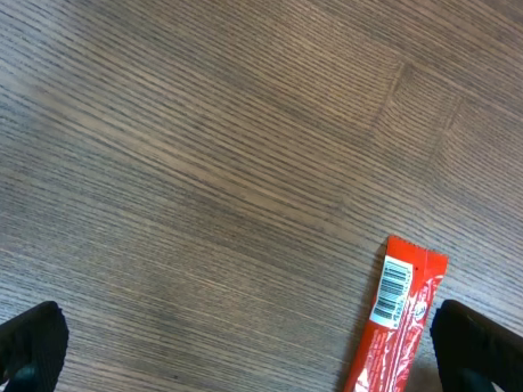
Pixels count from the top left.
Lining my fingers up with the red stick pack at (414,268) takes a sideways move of 3.2 inches right.
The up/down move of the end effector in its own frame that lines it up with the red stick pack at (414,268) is 1.7 inches down.
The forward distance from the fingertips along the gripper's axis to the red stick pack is 3.0 inches.
